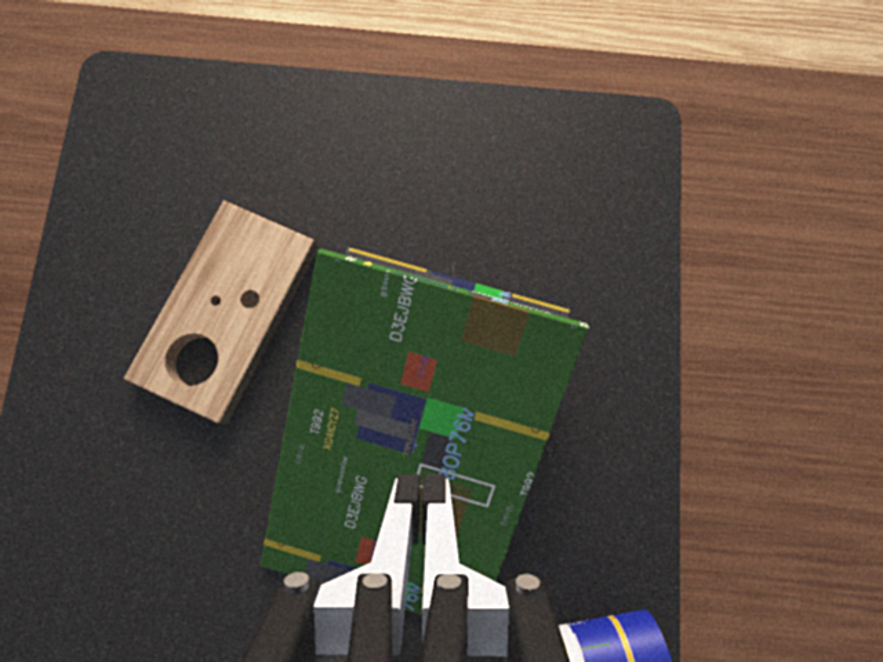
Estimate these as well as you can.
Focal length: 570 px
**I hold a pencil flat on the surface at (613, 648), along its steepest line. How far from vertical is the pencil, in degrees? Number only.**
53

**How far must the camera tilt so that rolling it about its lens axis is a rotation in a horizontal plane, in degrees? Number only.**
11

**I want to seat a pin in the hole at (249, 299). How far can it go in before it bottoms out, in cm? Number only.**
0.9

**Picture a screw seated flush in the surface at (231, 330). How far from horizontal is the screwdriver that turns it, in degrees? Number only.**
90

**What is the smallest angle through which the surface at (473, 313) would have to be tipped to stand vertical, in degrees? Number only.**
60

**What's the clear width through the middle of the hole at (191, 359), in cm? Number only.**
2.4

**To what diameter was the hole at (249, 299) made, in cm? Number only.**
0.9

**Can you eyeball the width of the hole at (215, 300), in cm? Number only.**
0.5

